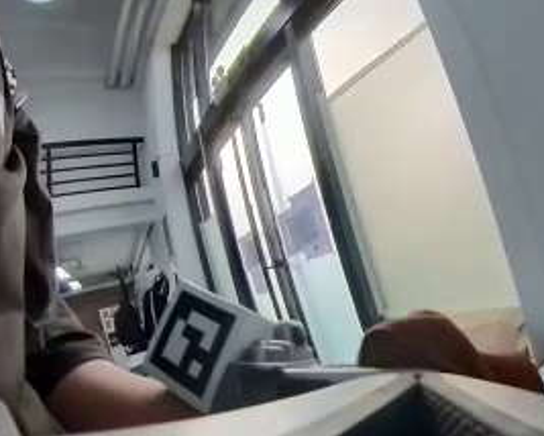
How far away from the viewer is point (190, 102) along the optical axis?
3.523 m

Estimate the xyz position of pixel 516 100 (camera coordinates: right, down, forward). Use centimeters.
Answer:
(53.4, -29.0, 52.7)

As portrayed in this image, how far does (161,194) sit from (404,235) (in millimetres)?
3058

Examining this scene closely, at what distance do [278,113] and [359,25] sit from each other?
78.1cm

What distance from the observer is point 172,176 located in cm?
365.2

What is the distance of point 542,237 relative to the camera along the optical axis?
0.506 m

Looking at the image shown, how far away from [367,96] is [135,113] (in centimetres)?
411.8

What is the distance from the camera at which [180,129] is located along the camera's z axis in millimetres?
3748

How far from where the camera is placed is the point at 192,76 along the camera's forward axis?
345.9 cm

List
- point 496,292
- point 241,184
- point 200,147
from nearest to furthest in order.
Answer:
point 496,292, point 241,184, point 200,147

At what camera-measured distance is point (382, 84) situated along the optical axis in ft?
4.090

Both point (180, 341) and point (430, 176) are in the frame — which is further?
point (430, 176)

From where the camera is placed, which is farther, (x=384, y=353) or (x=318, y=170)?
(x=318, y=170)

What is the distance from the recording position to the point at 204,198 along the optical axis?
3.393 meters

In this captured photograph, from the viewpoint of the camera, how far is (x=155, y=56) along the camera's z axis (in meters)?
3.885

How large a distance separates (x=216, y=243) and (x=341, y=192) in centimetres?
194.1

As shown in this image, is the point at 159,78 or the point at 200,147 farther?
the point at 159,78

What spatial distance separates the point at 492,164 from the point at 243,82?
188.3 centimetres

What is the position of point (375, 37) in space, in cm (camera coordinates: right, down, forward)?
(41.4, -84.6, 126.4)

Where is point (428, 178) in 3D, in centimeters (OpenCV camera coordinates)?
(59.9, -16.4, 109.4)

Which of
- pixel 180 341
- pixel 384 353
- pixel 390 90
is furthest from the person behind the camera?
pixel 390 90

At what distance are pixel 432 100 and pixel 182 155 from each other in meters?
3.062

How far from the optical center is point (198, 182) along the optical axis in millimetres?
3465
